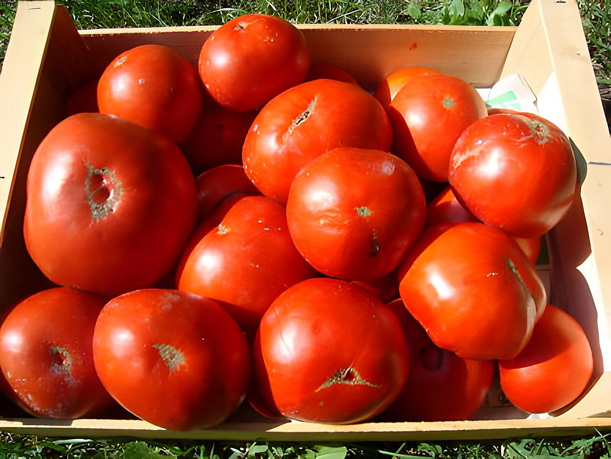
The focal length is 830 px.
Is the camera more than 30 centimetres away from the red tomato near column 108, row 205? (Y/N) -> Y.
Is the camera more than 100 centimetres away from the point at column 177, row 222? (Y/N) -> N.
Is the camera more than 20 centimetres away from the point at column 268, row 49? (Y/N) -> Y.
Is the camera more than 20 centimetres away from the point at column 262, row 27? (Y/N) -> Y.
